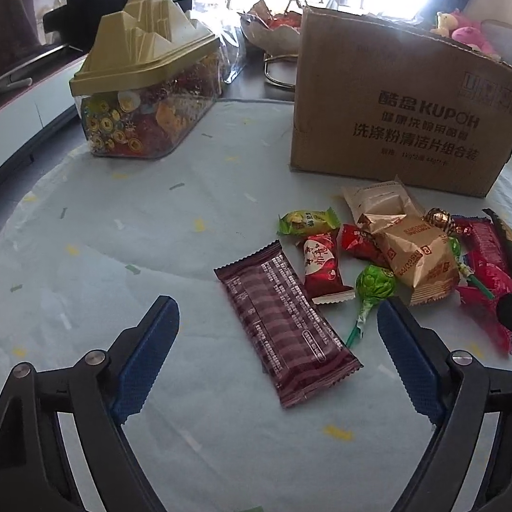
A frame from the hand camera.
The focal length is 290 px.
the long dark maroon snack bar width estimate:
40 millimetres
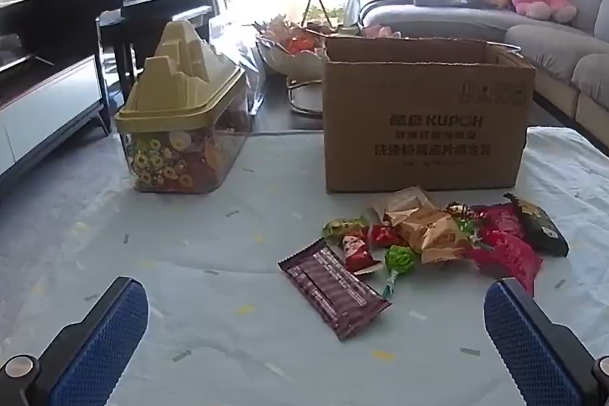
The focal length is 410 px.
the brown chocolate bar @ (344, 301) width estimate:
39 millimetres
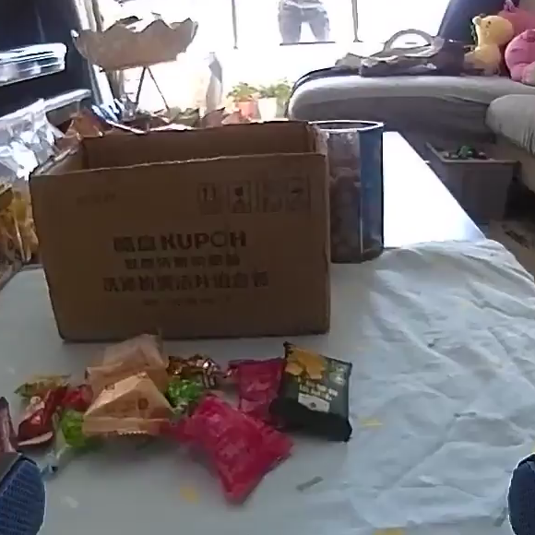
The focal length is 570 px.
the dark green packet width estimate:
46 millimetres
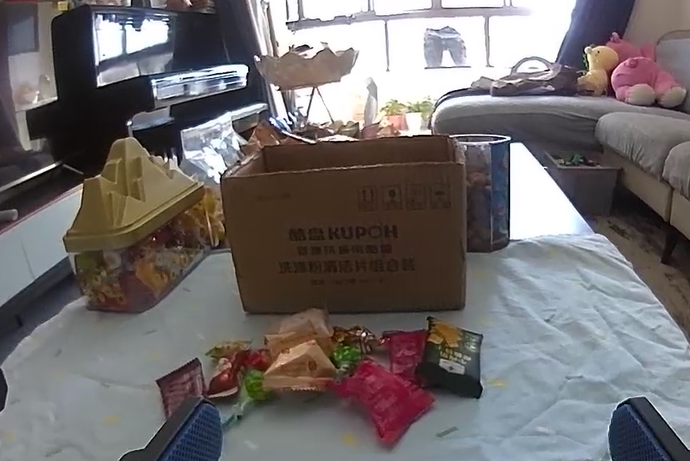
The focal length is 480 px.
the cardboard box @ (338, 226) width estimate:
227 millimetres
